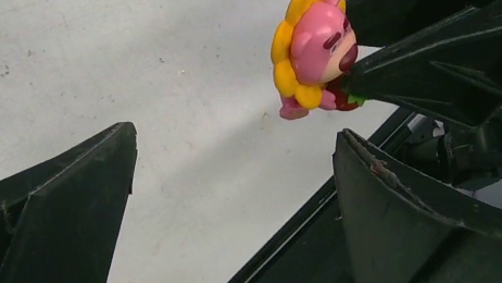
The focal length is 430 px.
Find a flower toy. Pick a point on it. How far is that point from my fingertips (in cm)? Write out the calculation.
Where the fingertips would meet: pixel (233, 135), depth ≈ 14.9 cm
Flower toy: pixel (313, 46), depth ≈ 16.9 cm
Forward = object depth - fingertip depth = 16.9 - 14.9 = 2.0 cm
Right of the fingertips ≈ 3.1 cm
Down from the fingertips ≈ -3.3 cm
Straight-line distance = √(forward² + right² + down²) = √(2.0² + 3.1² + (-3.3)²) = 4.9 cm
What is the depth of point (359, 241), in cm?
11.5
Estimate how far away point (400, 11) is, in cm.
22.3
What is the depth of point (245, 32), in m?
0.514
